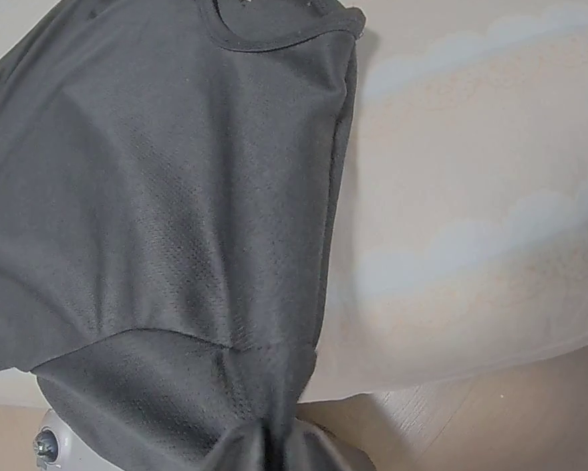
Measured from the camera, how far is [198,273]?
0.439ft

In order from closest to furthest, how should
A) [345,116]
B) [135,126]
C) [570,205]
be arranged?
[570,205], [345,116], [135,126]

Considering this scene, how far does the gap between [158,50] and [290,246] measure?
0.160 metres

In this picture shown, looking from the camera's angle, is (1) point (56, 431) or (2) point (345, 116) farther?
(1) point (56, 431)

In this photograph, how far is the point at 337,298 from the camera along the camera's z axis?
12.7 centimetres

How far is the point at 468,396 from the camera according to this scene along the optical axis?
1.329 feet

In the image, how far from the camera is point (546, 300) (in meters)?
0.111

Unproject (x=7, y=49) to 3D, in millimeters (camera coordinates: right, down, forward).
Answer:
(-419, -284, 378)

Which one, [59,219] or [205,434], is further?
[59,219]

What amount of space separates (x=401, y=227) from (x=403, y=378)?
67 mm

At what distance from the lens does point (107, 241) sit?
157mm

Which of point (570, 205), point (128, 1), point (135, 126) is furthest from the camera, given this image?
point (128, 1)

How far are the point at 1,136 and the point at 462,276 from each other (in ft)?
1.184

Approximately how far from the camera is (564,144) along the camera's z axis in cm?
10.8

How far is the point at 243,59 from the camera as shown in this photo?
158 millimetres

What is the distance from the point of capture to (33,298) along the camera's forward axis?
0.164m

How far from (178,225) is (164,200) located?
15 mm

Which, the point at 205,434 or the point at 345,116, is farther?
the point at 345,116

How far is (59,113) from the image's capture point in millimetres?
210

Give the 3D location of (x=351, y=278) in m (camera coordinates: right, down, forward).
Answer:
(0.021, 0.016, 0.125)

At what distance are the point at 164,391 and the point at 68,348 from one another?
0.225ft

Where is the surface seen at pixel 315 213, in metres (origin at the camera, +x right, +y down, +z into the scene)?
(0.008, -0.008, 0.126)

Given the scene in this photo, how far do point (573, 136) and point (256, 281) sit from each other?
5.11 inches
